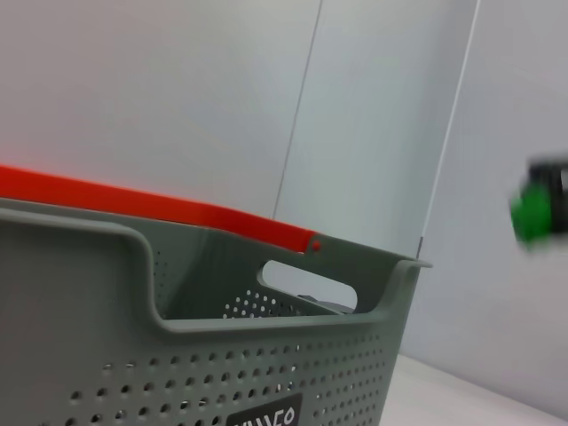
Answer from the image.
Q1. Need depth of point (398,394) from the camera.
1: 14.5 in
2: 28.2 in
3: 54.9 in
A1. 2

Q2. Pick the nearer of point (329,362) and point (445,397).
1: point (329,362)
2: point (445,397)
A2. 1

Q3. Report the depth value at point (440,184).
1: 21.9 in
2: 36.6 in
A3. 2

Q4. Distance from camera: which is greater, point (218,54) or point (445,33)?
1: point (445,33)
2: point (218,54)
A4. 1

